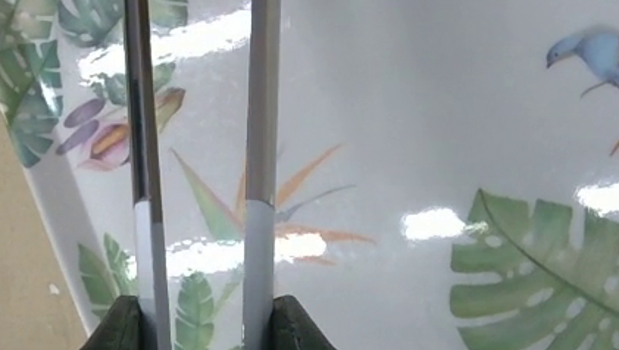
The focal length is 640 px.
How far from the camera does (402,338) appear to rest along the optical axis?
24.5 cm

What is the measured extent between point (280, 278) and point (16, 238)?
0.129 metres

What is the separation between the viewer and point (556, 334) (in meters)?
0.233

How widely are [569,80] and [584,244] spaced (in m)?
0.055

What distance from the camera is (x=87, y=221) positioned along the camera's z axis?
0.864 feet

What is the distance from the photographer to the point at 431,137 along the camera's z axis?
22.6cm

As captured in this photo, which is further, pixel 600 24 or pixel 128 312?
pixel 600 24

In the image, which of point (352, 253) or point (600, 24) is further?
point (352, 253)

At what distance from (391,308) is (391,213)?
1.46 inches

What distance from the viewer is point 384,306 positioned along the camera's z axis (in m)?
0.243

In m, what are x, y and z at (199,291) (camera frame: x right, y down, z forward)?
(-0.046, 0.049, 0.260)

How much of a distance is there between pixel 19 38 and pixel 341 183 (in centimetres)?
14.2

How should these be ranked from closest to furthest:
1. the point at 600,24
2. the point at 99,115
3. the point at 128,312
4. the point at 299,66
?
the point at 128,312 < the point at 600,24 < the point at 299,66 < the point at 99,115

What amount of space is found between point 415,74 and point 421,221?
0.167ft

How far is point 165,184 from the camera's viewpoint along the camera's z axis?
251 mm

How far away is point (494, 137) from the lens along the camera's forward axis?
0.727 feet

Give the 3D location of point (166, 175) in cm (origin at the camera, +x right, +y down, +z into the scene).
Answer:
(-5.7, 0.0, 25.0)

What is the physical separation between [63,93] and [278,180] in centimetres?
9.6

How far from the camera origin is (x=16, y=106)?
0.247 metres

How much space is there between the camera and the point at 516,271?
230 mm

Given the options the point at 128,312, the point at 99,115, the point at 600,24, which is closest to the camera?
the point at 128,312

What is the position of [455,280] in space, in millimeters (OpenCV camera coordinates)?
(52, 38, 236)
